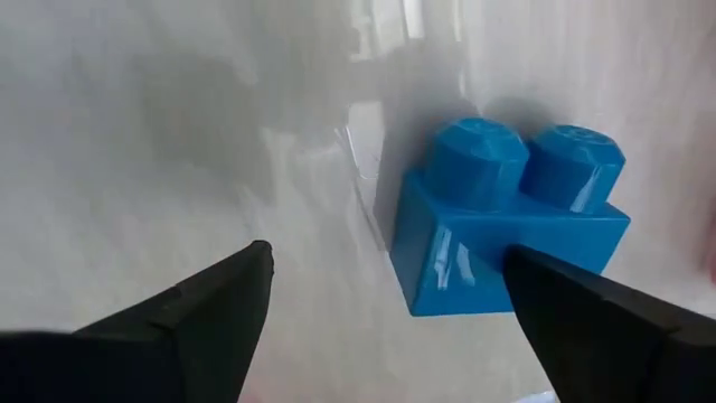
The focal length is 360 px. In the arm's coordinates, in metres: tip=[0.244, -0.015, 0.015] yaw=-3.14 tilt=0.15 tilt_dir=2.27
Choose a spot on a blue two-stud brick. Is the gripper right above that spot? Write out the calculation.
Blue two-stud brick: pixel (503, 218)
Spot straight below the gripper: (377, 215)
Offset right in the image: about 0.032 m
Offset up in the image: about 0.014 m
Image right, in the arm's axes = (cos(yaw), sin(yaw)) = (cos(-3.14), sin(-3.14)) = (-1.000, -0.002)
Image up, in the arm's axes = (-sin(yaw), cos(yaw)) = (0.002, -1.000)
Move = offset right * image right + offset up * image up = 0.032 * (-1.000, -0.002) + 0.014 * (0.002, -1.000) = (-0.032, -0.014) m
Goal = tip + move = (0.244, -0.015) + (-0.032, -0.014) = (0.212, -0.029) m
Length of the move = sqrt((-0.032)^2 + (-0.014)^2) = 0.035 m
Lined up (within 0.02 m)? 0.035 >= 0.02, so no
